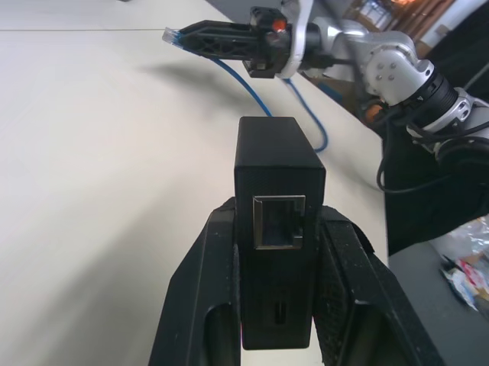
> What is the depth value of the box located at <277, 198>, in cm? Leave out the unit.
7.1
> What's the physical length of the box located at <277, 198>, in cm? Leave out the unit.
7.3
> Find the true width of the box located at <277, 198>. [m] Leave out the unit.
0.019
